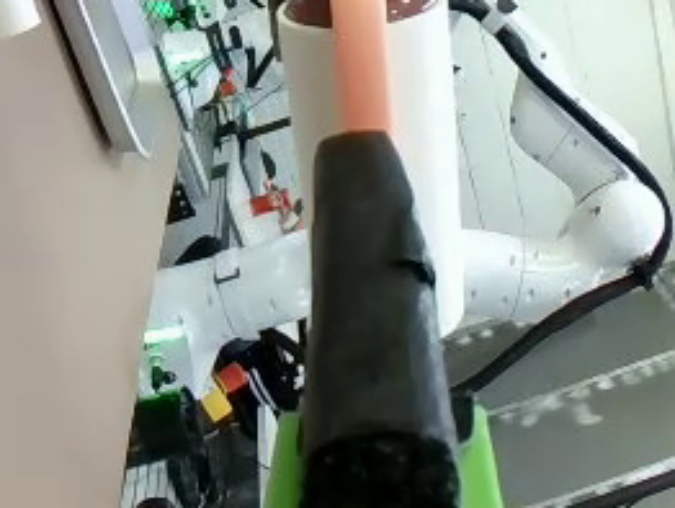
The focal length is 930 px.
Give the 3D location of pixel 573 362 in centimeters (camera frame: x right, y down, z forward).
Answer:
(111.2, 52.2, 432.2)

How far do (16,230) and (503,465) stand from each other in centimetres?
355.1

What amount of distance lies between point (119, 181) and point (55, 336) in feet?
0.983

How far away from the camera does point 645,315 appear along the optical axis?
4.424 meters

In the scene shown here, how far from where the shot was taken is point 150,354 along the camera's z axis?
1154mm

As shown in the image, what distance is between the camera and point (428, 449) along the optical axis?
11.2cm

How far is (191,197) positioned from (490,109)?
7.016 feet

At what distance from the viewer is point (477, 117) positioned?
4111 millimetres

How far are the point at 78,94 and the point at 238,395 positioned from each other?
0.723 meters

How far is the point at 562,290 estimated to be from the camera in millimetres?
1165

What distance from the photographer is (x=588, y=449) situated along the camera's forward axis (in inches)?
149.73

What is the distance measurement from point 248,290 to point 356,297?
3.348ft

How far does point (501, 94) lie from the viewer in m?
4.076

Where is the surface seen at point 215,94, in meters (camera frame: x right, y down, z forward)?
(-0.307, -0.399, 2.309)

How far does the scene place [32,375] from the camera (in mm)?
531

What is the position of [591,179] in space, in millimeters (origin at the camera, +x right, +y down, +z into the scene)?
(336, -95, 1205)

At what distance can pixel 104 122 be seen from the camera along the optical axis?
0.828m
